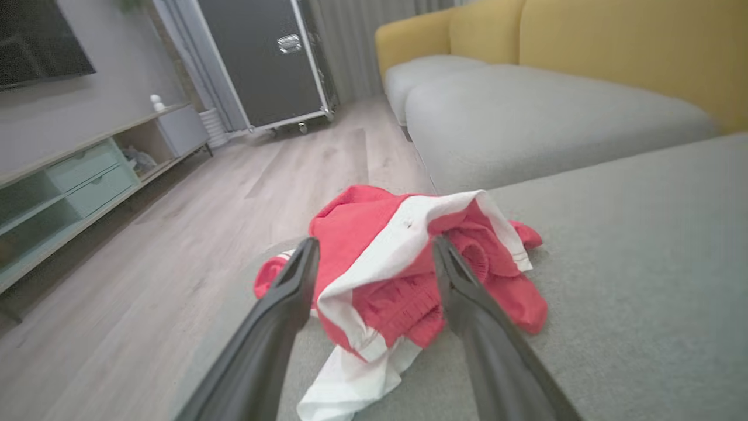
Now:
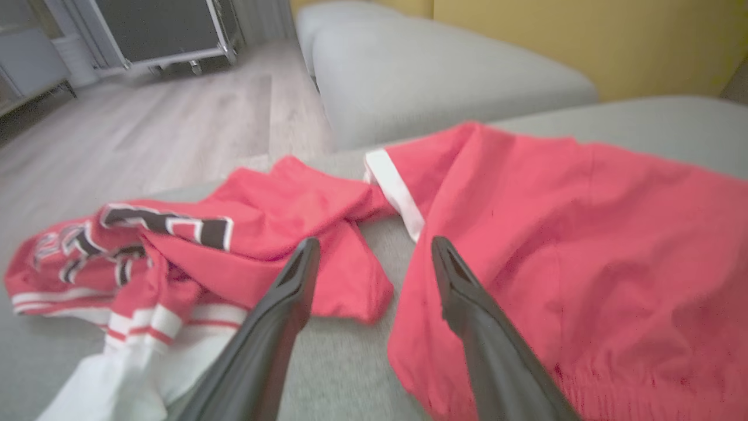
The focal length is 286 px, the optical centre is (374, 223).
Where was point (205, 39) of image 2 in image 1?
[311, 104]
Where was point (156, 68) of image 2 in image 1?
[272, 129]
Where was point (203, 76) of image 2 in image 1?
[308, 133]
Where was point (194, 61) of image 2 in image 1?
[302, 122]
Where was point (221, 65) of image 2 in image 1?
[321, 123]
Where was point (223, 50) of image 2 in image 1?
[325, 111]
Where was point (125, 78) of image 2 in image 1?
[248, 139]
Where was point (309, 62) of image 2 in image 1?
[400, 115]
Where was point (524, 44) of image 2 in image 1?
[623, 79]
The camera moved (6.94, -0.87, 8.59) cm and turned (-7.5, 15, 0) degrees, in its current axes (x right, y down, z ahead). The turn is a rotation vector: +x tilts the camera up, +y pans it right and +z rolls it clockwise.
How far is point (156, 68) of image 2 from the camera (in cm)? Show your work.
In image 1: (272, 129)
Lens distortion: too large to triangulate
Depth by eye ~ 217.0 cm
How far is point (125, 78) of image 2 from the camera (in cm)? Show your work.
In image 1: (248, 139)
Lens distortion: too large to triangulate
Depth by eye ~ 224.3 cm
